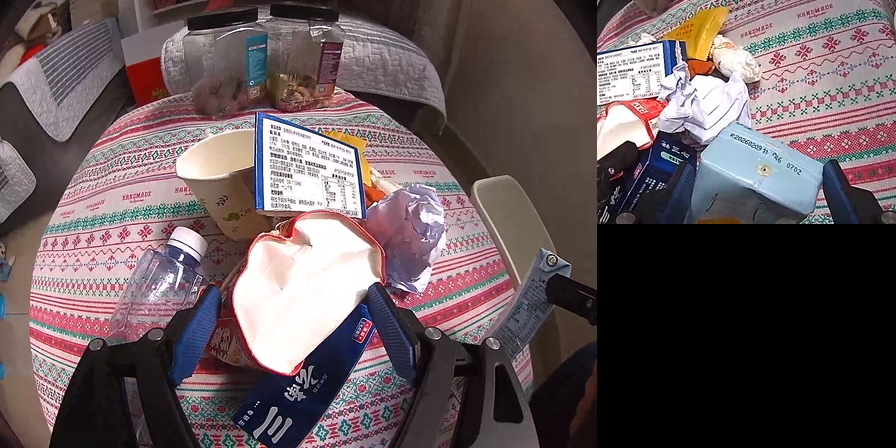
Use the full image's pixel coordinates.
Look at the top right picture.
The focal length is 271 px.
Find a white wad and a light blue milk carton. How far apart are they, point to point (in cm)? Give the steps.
White wad: at (735, 60), depth: about 25.9 cm
Light blue milk carton: at (751, 199), depth: about 10.7 cm
Gap in the image plane: about 8.3 cm
Depth gap = 25.9 - 10.7 = 15.2 cm
Distance = sqrt(gap in the image plane^2 + depth gap^2) = sqrt(8.3^2 + 15.2^2) = 17.3 cm
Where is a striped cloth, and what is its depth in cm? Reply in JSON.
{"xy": [824, 86], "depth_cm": 23.4}
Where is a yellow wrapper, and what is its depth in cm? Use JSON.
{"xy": [698, 29], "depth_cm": 28.5}
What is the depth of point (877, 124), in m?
0.197
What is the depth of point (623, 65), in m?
0.244
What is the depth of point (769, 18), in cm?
30.1
